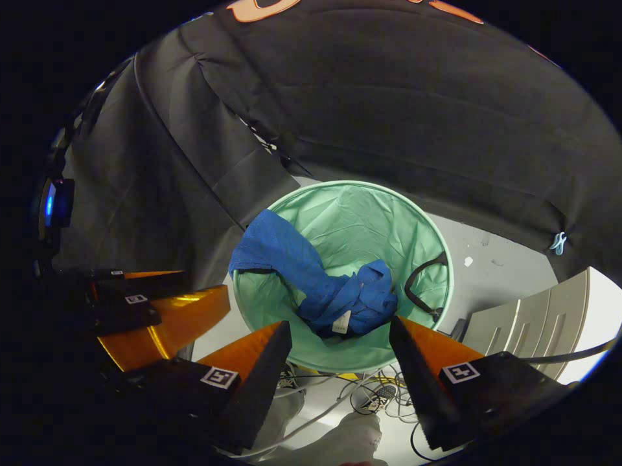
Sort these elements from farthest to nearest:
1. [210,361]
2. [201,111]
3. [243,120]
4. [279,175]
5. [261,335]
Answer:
1. [279,175]
2. [243,120]
3. [201,111]
4. [261,335]
5. [210,361]

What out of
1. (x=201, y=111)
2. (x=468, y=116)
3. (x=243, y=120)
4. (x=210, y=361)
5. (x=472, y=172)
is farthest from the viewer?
(x=243, y=120)

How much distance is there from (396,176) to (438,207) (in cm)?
28.5

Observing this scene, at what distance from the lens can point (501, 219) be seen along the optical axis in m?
0.684

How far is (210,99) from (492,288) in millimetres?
1639

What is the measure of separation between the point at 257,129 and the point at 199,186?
0.433 metres

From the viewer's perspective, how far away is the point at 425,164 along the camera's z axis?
702 mm

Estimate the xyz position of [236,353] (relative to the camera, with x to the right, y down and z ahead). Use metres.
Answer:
(-0.049, 0.083, 0.102)

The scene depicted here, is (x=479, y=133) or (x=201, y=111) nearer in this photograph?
(x=479, y=133)

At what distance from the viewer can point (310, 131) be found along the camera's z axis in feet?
2.658

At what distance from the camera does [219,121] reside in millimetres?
789

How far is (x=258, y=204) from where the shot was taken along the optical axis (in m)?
1.115

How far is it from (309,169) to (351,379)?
112.4 centimetres

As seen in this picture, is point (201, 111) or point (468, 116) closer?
point (468, 116)

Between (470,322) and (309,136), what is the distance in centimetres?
112.7

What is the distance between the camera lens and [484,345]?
1.179 ft

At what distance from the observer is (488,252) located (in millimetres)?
716

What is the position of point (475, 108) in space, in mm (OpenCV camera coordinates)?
(485, -451, 370)

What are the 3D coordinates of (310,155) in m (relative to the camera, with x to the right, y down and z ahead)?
(-0.013, -0.435, 0.966)

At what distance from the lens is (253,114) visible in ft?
2.670

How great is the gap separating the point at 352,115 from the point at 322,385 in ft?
3.788

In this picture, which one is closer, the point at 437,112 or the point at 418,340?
the point at 418,340

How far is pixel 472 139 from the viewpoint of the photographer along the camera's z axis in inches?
18.84
